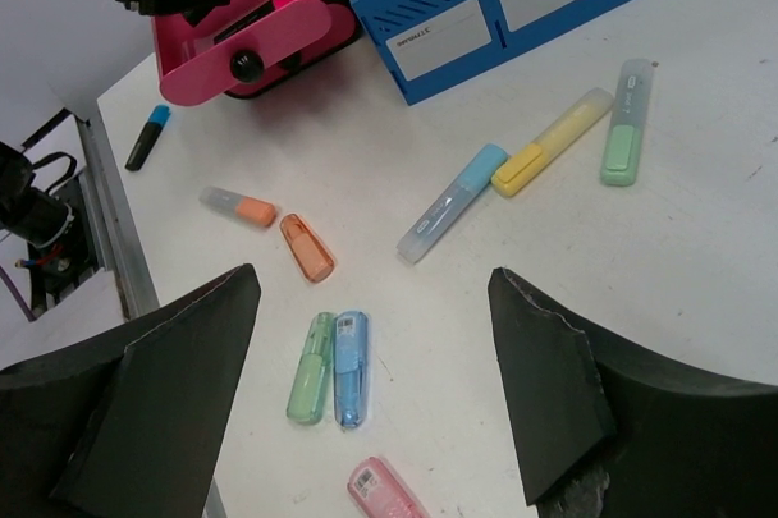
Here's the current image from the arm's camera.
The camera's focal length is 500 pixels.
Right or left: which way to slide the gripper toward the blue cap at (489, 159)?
My answer: right.

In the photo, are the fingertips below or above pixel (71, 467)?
The fingertips appear above pixel (71, 467) in the photo.

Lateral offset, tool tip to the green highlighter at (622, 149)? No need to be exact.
Roughly 17 centimetres right.

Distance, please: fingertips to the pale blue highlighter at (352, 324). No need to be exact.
Something like 24 centimetres.

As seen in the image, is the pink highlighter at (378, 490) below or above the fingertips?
The pink highlighter at (378, 490) appears below the fingertips in the image.

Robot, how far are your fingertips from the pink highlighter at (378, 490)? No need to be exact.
I estimate 22 centimetres.

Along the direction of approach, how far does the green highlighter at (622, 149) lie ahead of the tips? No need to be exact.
Estimated 19 centimetres.

